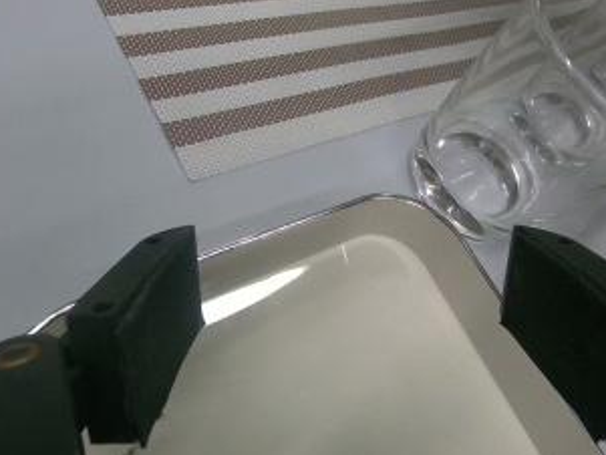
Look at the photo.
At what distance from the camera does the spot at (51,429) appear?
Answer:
48 mm.
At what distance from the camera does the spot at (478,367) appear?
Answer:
161 mm.
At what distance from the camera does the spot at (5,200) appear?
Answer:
135 mm.
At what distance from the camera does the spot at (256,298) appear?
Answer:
147 mm.
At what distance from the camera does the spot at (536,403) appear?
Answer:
149 mm.
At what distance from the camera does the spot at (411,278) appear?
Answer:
168 mm.
